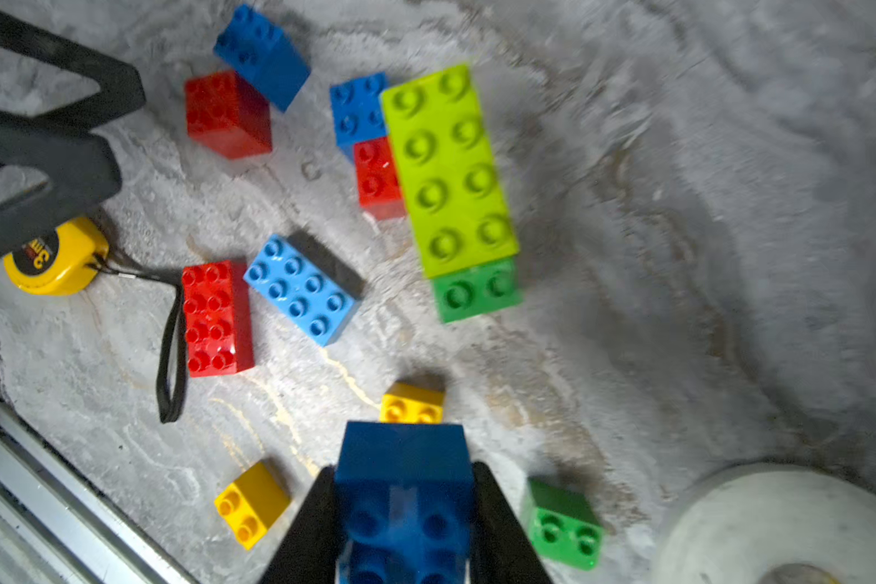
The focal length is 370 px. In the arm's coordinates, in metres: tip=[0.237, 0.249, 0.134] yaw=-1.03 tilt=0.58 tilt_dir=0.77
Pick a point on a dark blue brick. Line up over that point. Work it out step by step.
Dark blue brick: pixel (403, 504)
Going straight down, the gripper lands at: (406, 489)
Error right in the image ≈ 0.002 m
Error up in the image ≈ 0.003 m
Image right, in the arm's axes = (cos(yaw), sin(yaw)) = (cos(-1.03), sin(-1.03)) = (0.515, -0.857)
Image up, in the arm's axes = (-sin(yaw), cos(yaw)) = (0.857, 0.515)
Move = error right × image right + error up × image up = 0.002 × (0.515, -0.857) + 0.003 × (0.857, 0.515) = (0.004, 0.000) m
Target = tip + move = (0.237, 0.249) + (0.004, 0.000) = (0.241, 0.249) m
Length of the move = √(0.004² + 0.000²) = 0.004 m
Already lined up (within 0.02 m)? 0.004 < 0.02, so yes
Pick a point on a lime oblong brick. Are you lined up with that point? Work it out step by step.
Lime oblong brick: pixel (447, 169)
Going straight down, the gripper lands at: (406, 489)
Error right in the image ≈ 0.009 m
Error up in the image ≈ 0.087 m
Image right, in the arm's axes = (cos(yaw), sin(yaw)) = (cos(-1.03), sin(-1.03)) = (0.515, -0.857)
Image up, in the arm's axes = (-sin(yaw), cos(yaw)) = (0.857, 0.515)
Move = error right × image right + error up × image up = 0.009 × (0.515, -0.857) + 0.087 × (0.857, 0.515) = (0.079, 0.037) m
Target = tip + move = (0.237, 0.249) + (0.079, 0.037) = (0.316, 0.286) m
Length of the move = √(0.079² + 0.037²) = 0.087 m
Lined up (within 0.02 m)? 0.087 ≥ 0.02, so no
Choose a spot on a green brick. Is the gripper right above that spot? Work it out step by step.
Green brick: pixel (475, 291)
Going straight down, the gripper lands at: (406, 489)
Error right in the image ≈ 0.020 m
Error up in the image ≈ 0.050 m
Image right, in the arm's axes = (cos(yaw), sin(yaw)) = (cos(-1.03), sin(-1.03)) = (0.515, -0.857)
Image up, in the arm's axes = (-sin(yaw), cos(yaw)) = (0.857, 0.515)
Move = error right × image right + error up × image up = 0.020 × (0.515, -0.857) + 0.050 × (0.857, 0.515) = (0.053, 0.009) m
Target = tip + move = (0.237, 0.249) + (0.053, 0.009) = (0.290, 0.258) m
Length of the move = √(0.053² + 0.009²) = 0.054 m
Lined up (within 0.02 m)? 0.054 ≥ 0.02, so no
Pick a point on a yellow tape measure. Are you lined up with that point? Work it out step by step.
Yellow tape measure: pixel (56, 262)
Going straight down, the gripper lands at: (406, 489)
Error right in the image ≈ -0.241 m
Error up in the image ≈ 0.070 m
Image right, in the arm's axes = (cos(yaw), sin(yaw)) = (cos(-1.03), sin(-1.03)) = (0.515, -0.857)
Image up, in the arm's axes = (-sin(yaw), cos(yaw)) = (0.857, 0.515)
Move = error right × image right + error up × image up = -0.241 × (0.515, -0.857) + 0.070 × (0.857, 0.515) = (-0.064, 0.243) m
Target = tip + move = (0.237, 0.249) + (-0.064, 0.243) = (0.173, 0.492) m
Length of the move = √((-0.064)² + 0.243²) = 0.251 m
Lined up (within 0.02 m)? 0.251 ≥ 0.02, so no
